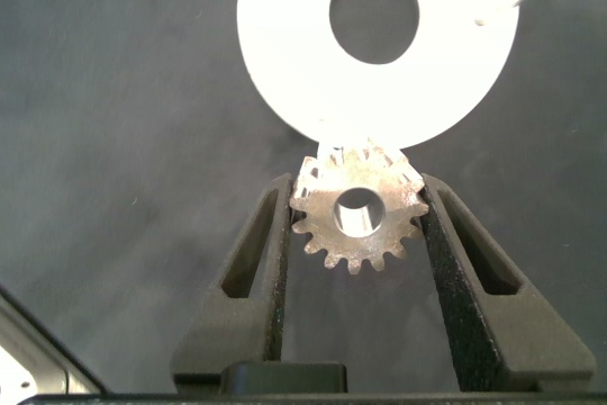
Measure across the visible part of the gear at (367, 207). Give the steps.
Real size ≈ 3.6 cm
Endpoints: (301, 219), (419, 198)
Size in the image = √((419 - 301)² + (219 - 198)²) = 120 px
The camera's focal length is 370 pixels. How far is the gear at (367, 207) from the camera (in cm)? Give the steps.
Depth = focal length × real size / size in the image = 370 × 3.6 / 120 = 11.1 cm
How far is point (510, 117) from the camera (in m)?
0.196
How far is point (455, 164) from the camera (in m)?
0.202
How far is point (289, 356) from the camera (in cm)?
23.1
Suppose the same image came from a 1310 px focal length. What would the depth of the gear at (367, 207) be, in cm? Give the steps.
Depth = focal length × real size / size in the image = 1310 × 3.6 / 120 = 39.3 cm
